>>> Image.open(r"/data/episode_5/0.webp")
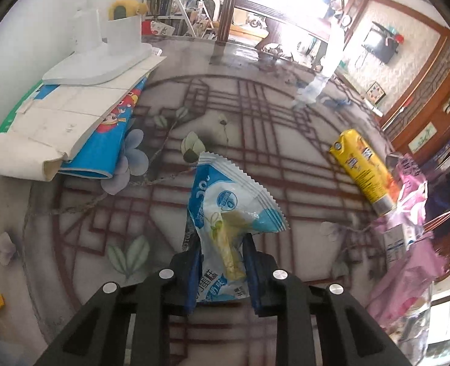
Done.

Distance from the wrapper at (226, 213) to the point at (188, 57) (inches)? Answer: 14
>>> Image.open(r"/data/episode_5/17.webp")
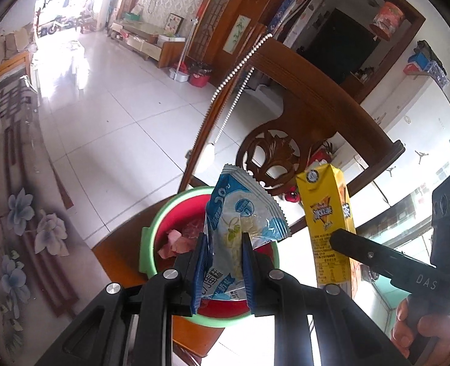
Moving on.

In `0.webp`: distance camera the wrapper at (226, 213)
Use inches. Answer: 4
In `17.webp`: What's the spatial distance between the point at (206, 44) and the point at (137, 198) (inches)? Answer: 73
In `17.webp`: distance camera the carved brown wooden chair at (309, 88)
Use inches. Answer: 12
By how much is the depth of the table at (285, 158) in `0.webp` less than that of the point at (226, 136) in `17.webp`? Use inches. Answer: 54
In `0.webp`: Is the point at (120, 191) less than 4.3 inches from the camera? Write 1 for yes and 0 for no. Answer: 0
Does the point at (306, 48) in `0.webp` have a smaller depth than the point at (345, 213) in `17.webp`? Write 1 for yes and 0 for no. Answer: 0
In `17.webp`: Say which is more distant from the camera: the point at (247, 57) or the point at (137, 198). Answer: point at (137, 198)
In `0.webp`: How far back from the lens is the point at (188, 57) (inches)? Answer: 12
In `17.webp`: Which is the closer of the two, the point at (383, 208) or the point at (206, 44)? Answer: point at (383, 208)
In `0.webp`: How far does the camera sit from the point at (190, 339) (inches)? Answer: 4
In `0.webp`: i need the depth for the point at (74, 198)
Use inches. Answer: 5
